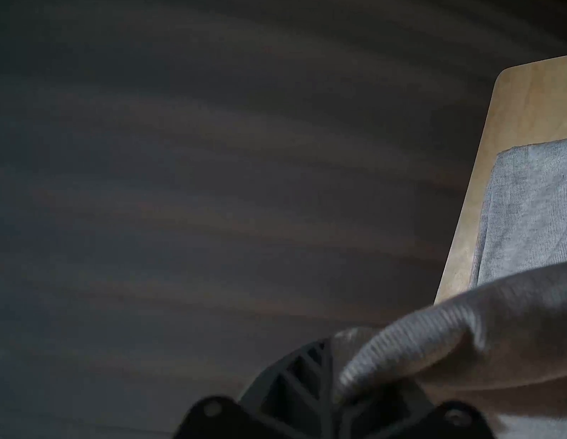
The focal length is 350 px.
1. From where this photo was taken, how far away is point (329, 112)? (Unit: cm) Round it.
88 cm
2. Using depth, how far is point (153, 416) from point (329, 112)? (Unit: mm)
1057 mm
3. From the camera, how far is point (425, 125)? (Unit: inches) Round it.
36 in
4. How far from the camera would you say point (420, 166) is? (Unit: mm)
935 mm
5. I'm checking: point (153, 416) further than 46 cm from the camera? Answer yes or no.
yes
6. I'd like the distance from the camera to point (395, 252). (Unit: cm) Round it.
99 cm
